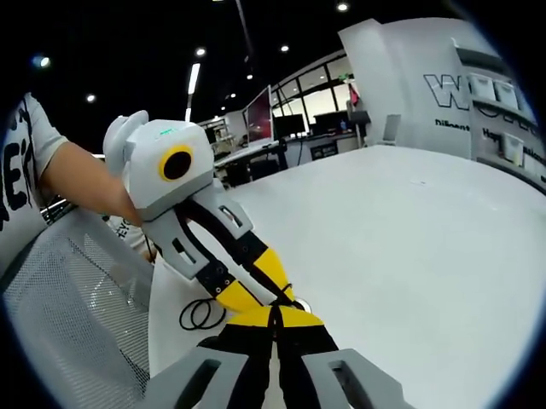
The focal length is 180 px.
[INFO] distant one of the spot at pixel (130,134), the spot at pixel (358,100): spot at pixel (358,100)
[INFO] distant one of the spot at pixel (220,301), the spot at pixel (284,82): spot at pixel (284,82)
[INFO] distant one of the spot at pixel (258,213), the spot at pixel (198,340): spot at pixel (258,213)
[INFO] 3D distance between the spot at pixel (220,301) and the spot at pixel (130,134) (cm): 14.8
[INFO] the spot at pixel (126,149) depth from viewpoint (cm): 9.6
